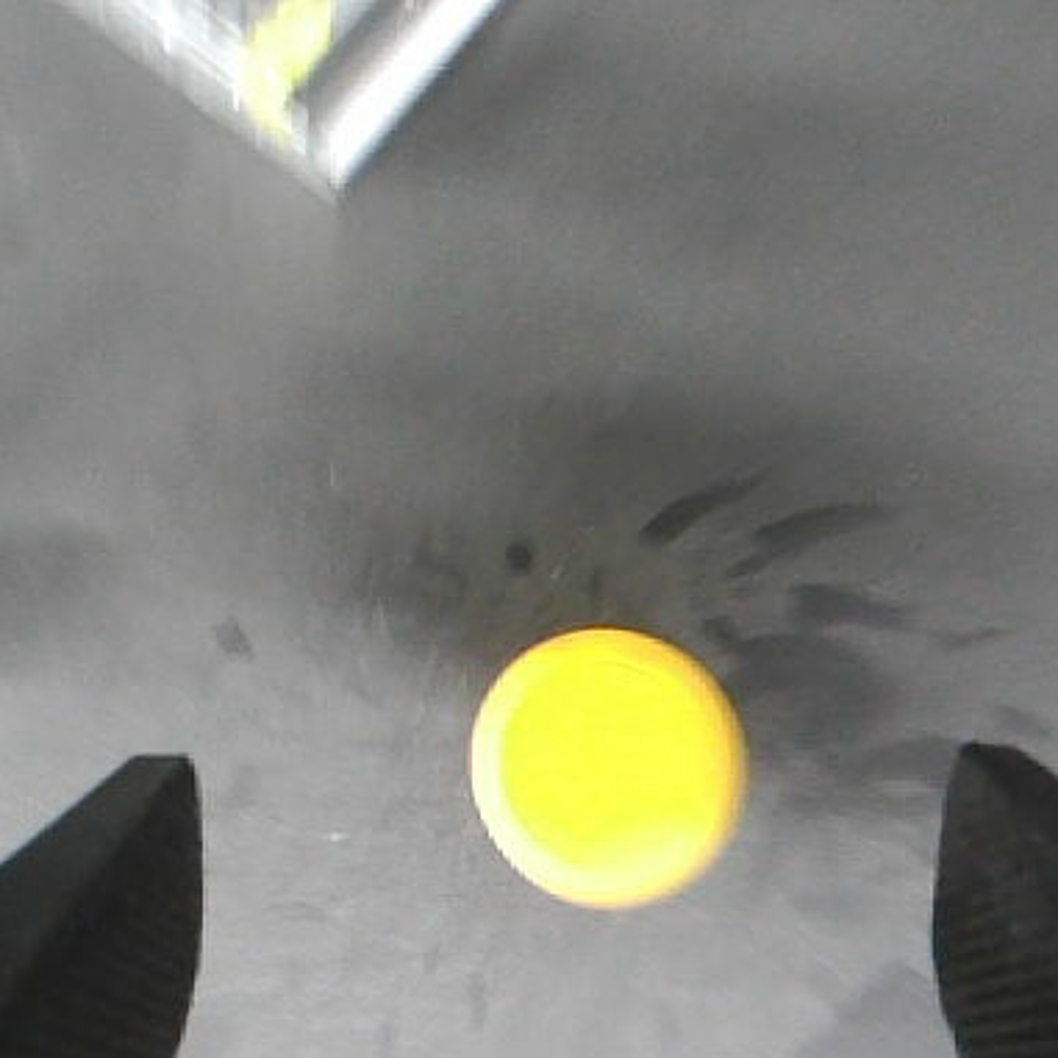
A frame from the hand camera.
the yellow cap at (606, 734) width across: 39 millimeters
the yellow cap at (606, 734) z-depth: 196 millimeters
